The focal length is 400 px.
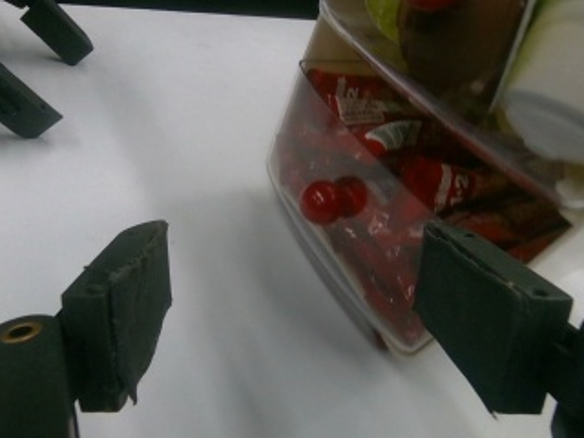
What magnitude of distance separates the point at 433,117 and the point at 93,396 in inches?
4.54

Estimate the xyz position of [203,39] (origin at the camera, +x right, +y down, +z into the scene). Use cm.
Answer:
(-7.9, -16.0, 34.5)

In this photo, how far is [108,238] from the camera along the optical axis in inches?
7.00

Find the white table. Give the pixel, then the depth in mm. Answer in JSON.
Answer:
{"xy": [52, 201], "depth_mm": 180}

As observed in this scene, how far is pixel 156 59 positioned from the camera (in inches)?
11.76

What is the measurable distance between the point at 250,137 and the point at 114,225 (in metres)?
0.116

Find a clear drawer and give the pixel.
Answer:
[382,229]

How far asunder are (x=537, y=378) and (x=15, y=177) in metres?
0.214

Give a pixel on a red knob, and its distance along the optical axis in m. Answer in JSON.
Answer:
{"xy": [320, 201], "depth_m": 0.151}

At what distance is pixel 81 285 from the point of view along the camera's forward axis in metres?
0.065

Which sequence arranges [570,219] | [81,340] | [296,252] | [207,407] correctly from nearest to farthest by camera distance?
[81,340] < [570,219] < [207,407] < [296,252]

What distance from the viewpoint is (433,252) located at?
0.307 feet

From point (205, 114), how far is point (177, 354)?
0.172 m

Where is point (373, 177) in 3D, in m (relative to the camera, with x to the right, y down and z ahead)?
(0.030, -0.015, 0.153)

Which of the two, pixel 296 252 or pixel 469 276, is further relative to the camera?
pixel 296 252

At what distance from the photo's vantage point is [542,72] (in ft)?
0.346

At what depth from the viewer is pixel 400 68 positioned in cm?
12.9

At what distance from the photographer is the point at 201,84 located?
293 mm

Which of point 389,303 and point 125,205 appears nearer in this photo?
point 389,303

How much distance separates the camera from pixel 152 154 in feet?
0.738
